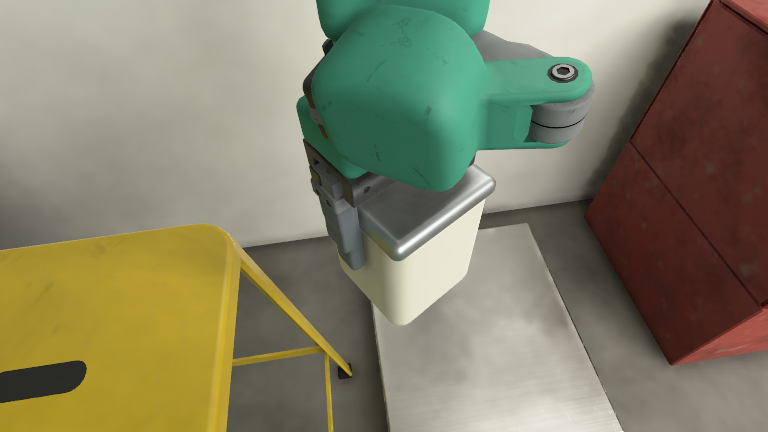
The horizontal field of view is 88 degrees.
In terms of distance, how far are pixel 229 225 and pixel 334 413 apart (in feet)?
1.790

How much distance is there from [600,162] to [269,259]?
0.955 meters

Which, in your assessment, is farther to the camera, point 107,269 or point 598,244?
point 598,244

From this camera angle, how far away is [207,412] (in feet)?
0.929

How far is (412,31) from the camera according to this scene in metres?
0.131

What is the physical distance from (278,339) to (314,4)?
745 millimetres

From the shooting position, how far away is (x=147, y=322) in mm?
327

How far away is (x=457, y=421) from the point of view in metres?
0.787

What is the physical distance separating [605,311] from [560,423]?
346 millimetres

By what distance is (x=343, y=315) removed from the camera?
1017 millimetres

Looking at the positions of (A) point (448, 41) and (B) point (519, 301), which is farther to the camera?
(B) point (519, 301)

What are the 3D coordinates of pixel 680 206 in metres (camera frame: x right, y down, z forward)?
(0.608, -0.019, 0.819)

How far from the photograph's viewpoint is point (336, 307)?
1031 millimetres

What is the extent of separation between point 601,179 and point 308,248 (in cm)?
86.8

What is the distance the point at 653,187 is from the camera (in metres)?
0.885

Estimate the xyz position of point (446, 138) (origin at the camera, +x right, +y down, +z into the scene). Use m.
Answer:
(0.021, -0.026, 0.132)

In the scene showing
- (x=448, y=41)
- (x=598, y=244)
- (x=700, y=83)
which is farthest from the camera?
(x=598, y=244)

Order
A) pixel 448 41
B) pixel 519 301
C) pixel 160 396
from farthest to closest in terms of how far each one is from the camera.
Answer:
pixel 519 301 → pixel 160 396 → pixel 448 41

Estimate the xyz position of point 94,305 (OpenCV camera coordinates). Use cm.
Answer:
(-24.5, 7.6, 33.8)

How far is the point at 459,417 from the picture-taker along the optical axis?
791mm

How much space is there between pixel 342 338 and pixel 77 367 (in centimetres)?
71.2

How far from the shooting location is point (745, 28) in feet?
2.100

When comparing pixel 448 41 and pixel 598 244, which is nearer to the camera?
pixel 448 41
